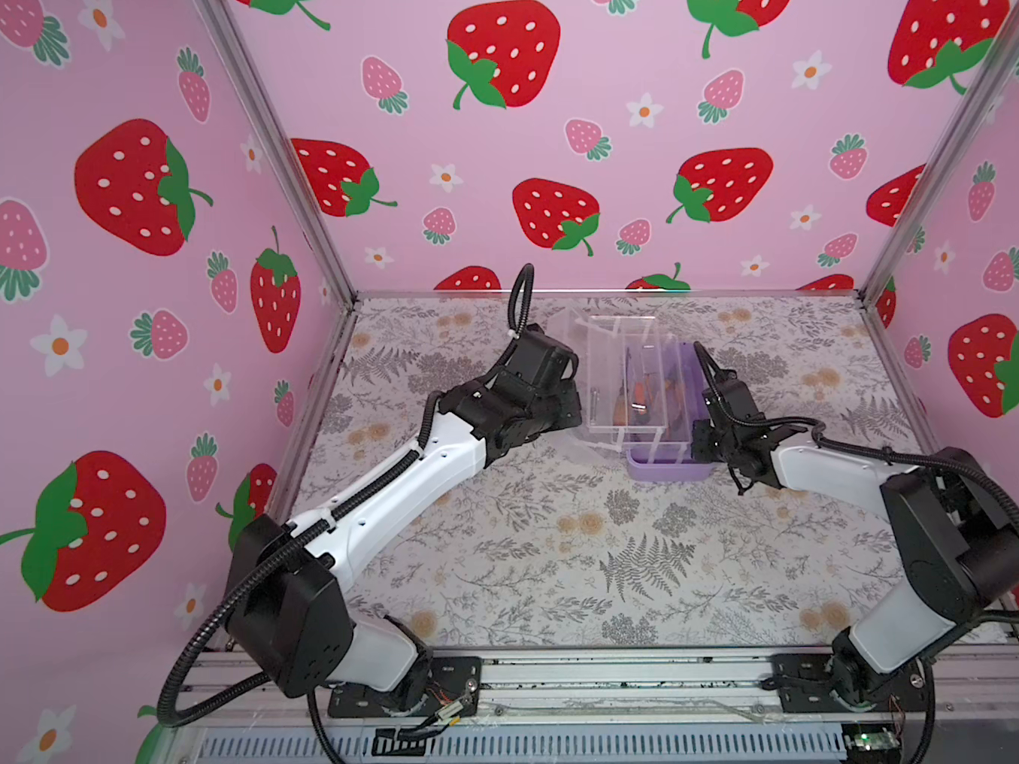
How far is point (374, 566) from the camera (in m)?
0.866
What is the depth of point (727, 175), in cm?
105.2
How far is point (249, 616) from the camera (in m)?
0.442
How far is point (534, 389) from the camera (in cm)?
60.9
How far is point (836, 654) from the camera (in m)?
0.677
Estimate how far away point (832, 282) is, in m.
1.269
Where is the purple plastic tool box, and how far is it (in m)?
(662, 373), 0.912 m
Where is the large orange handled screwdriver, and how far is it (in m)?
(641, 414), 0.912 m
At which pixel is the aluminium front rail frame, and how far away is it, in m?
(611, 695), 0.752 m
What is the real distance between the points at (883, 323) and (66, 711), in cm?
147.4
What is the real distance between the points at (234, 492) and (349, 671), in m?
0.479
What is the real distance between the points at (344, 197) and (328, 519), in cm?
82.0
